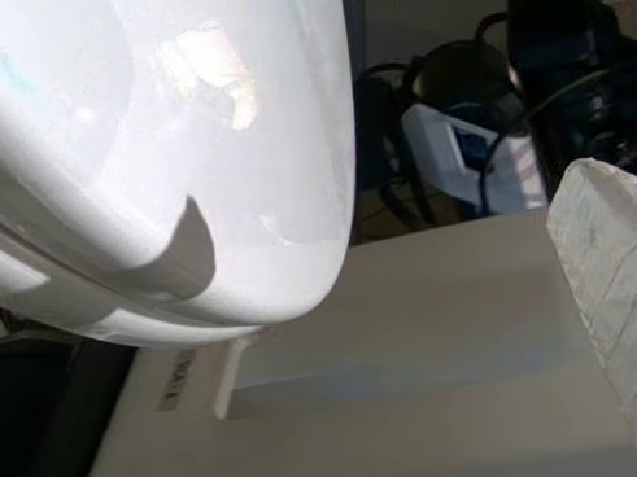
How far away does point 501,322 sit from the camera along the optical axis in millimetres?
359

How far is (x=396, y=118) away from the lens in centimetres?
65.8

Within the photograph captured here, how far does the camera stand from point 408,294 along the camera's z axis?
38.8 centimetres

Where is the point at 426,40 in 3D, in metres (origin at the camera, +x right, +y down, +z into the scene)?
(0.152, -0.293, 1.298)

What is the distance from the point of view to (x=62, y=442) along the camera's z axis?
38.2 cm

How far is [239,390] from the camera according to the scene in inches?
14.19

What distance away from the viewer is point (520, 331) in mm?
353

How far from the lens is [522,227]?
0.409 m

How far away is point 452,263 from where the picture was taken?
40.0 cm

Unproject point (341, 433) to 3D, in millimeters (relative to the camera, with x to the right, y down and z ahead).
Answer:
(8, 74, 325)

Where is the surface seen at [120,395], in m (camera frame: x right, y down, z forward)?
(-0.093, 0.074, 0.387)

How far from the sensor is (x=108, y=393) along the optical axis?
398 millimetres
